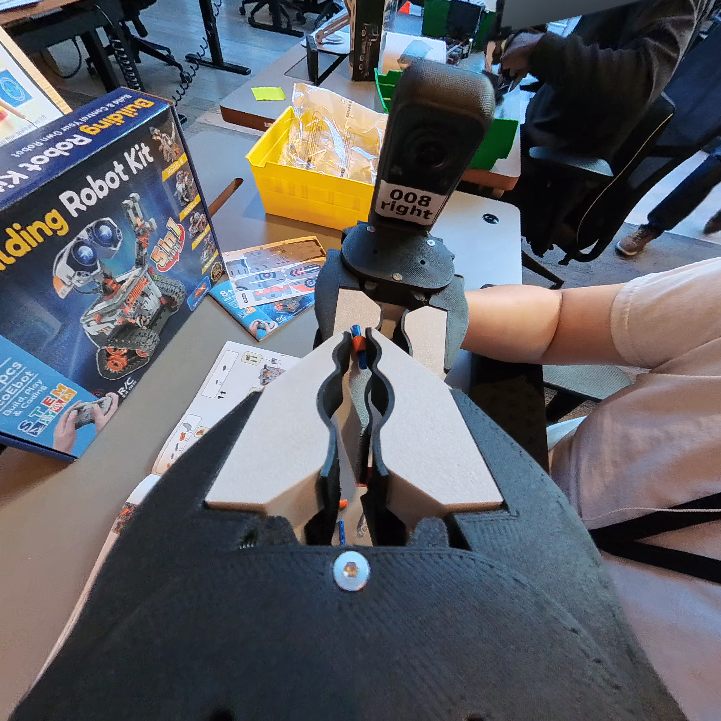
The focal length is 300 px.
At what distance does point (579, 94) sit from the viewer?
757 mm

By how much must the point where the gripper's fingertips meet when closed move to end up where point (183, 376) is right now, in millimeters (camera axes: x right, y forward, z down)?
(-230, 240, 36)

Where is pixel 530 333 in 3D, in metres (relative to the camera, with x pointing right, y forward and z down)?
(0.211, 0.377, -0.034)

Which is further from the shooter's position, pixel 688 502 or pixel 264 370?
pixel 264 370

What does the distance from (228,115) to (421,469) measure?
3.270 feet

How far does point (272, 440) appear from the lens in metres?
0.079

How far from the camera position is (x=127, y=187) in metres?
0.284

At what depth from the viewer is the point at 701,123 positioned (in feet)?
2.720

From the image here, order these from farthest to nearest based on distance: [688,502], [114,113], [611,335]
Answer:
[611,335] → [114,113] → [688,502]

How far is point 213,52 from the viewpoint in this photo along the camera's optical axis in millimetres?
2483

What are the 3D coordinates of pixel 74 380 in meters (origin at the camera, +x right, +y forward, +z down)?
(-0.278, 0.294, 0.020)

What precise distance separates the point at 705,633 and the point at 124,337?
0.555 metres

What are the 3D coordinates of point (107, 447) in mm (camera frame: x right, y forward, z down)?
(-285, 341, 98)

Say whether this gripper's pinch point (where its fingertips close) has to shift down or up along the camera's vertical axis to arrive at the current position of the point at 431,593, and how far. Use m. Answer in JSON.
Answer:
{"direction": "down", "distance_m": 0.051}

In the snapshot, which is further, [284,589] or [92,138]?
[92,138]

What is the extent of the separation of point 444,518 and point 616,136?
1.196 metres

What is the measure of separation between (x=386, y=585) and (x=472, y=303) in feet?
1.150

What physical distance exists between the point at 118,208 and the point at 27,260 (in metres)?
0.088

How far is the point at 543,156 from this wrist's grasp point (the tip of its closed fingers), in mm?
1032

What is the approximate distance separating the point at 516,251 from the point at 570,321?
284 mm

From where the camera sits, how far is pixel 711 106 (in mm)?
823

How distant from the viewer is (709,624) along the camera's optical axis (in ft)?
0.679

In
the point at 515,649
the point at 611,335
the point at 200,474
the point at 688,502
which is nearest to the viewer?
the point at 515,649

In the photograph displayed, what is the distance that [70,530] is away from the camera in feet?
0.978

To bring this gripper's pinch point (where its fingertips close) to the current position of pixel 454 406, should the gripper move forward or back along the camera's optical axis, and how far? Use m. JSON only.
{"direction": "back", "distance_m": 0.064}

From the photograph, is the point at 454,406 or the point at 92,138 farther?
the point at 92,138

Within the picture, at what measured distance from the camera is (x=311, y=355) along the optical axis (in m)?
0.113
